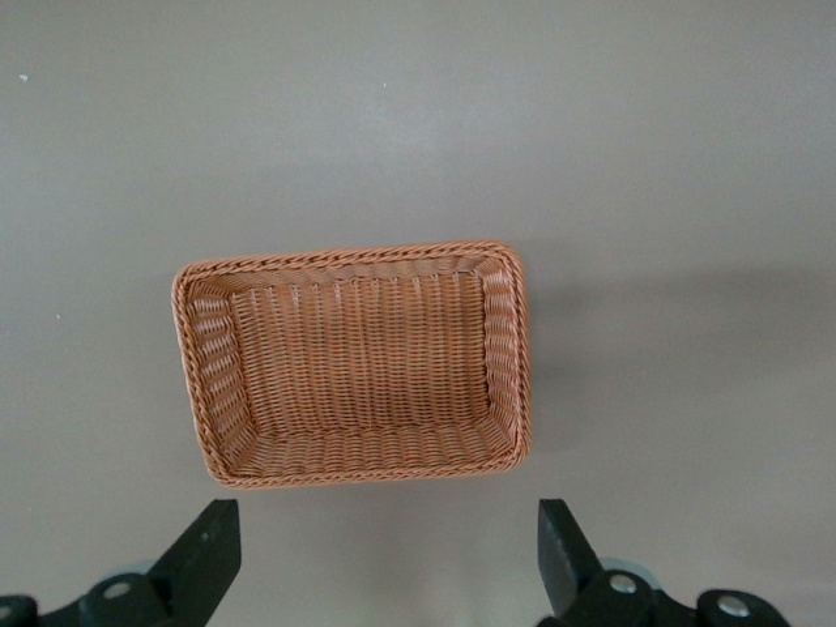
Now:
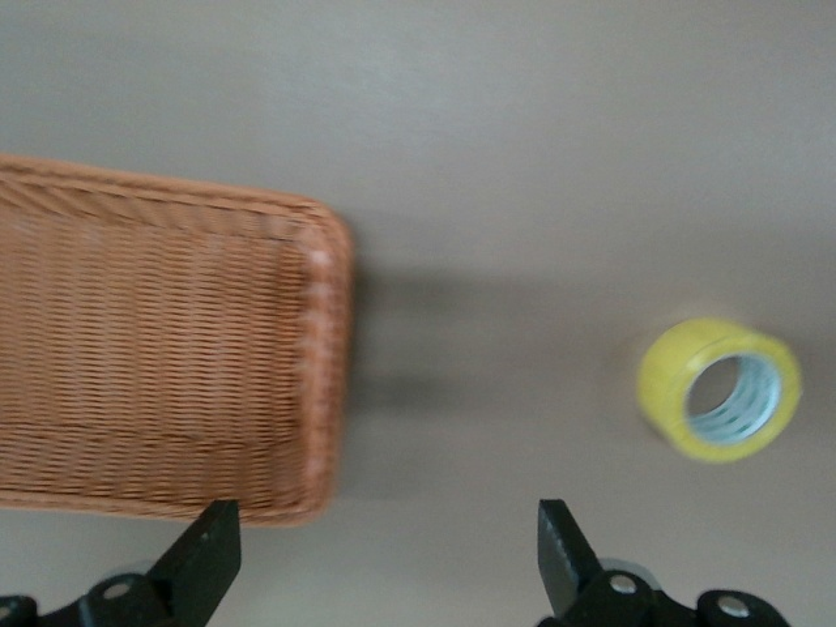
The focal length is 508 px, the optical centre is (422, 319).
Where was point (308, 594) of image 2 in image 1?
[512, 534]
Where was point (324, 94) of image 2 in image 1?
[477, 168]
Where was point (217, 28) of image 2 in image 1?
[401, 141]
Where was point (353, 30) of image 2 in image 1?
[490, 122]
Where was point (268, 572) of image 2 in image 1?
[480, 520]
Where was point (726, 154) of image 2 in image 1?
[772, 144]
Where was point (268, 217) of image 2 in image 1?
[462, 258]
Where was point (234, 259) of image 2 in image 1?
[432, 291]
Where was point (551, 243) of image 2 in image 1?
[652, 235]
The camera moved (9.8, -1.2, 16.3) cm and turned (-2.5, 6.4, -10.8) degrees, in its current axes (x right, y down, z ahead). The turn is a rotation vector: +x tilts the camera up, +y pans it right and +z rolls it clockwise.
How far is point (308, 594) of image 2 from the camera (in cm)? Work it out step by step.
Same point in image 1: (512, 534)
Lens distortion: small
With the camera's turn undone = (512, 534) rotated by (2.5, -6.4, 10.8) degrees = (415, 514)
Parallax in x = 415 − 308 = 107 px
Pixels from centre = 415 − 422 = -7 px
Depth = (focal length × move right − pixels from centre × move ahead) ÷ parallax = (508 × 9.8 − (-7) × 16.3) ÷ 107 = (4978.4 − (-114.1)) ÷ 107 = 5092.5 ÷ 107 = 47.6 cm
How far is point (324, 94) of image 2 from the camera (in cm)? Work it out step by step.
Same point in image 1: (477, 168)
Lens distortion: small
With the camera's turn undone = (477, 168) rotated by (2.5, -6.4, 10.8) degrees = (450, 153)
Parallax in x = 450 − 324 = 126 px
Pixels from centre = 450 − 422 = 28 px
Depth = (focal length × move right − pixels from centre × move ahead) ÷ parallax = (508 × 9.8 − 28 × 16.3) ÷ 126 = (4978.4 − 456.4) ÷ 126 = 4522 ÷ 126 = 35.9 cm
